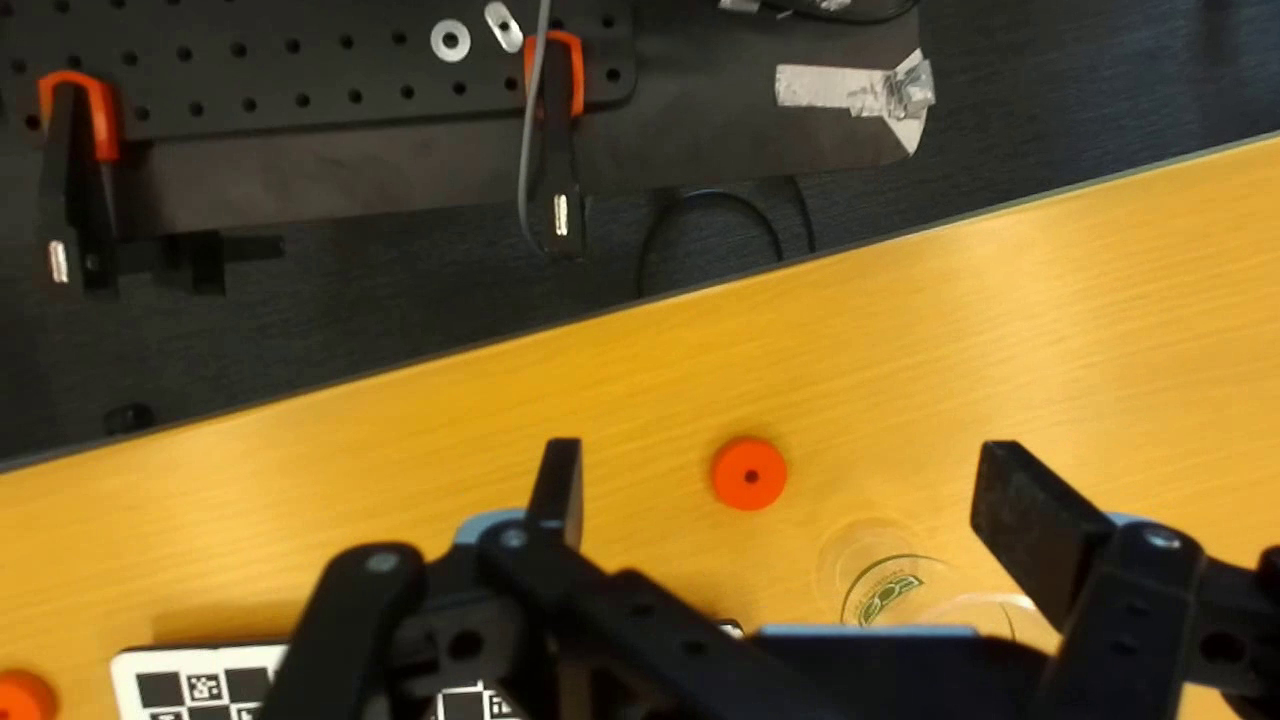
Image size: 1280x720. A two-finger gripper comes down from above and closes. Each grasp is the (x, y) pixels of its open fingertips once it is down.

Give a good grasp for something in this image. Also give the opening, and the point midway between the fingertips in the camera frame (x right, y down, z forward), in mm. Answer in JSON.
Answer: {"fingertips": [[24, 204], [149, 187]], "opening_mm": 59, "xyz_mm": [-273, -83, 360]}

